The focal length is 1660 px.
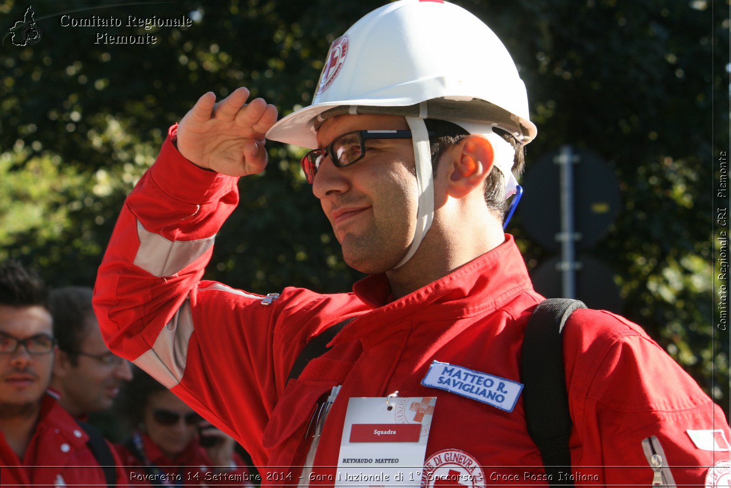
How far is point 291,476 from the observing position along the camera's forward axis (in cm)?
436

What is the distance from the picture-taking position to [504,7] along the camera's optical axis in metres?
11.7

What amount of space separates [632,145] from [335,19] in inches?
122

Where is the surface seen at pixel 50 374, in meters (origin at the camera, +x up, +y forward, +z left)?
(-0.67, 8.56, 1.63)

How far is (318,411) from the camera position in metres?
4.42

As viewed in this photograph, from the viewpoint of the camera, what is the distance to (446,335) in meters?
4.35

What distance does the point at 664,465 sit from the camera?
348cm

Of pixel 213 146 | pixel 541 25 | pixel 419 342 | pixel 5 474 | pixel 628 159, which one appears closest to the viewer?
pixel 419 342

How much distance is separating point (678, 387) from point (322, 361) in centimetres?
125

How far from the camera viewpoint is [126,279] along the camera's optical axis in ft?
17.2

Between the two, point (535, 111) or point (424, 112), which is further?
point (535, 111)

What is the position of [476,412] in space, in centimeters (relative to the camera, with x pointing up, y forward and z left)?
(-40, 394, -26)

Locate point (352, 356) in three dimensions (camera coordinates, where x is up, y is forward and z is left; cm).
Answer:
(-32, 466, 4)

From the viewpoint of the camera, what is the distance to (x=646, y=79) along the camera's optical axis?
12258mm

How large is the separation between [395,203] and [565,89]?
28.8 ft

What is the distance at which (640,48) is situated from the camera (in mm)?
12187

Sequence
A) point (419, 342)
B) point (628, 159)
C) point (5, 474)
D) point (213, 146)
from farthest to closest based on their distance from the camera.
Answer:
point (628, 159) > point (5, 474) > point (213, 146) > point (419, 342)

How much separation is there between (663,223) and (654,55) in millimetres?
1336

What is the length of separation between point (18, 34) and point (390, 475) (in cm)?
754

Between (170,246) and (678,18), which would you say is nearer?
(170,246)

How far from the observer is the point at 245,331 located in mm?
5270

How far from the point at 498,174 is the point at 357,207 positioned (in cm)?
53
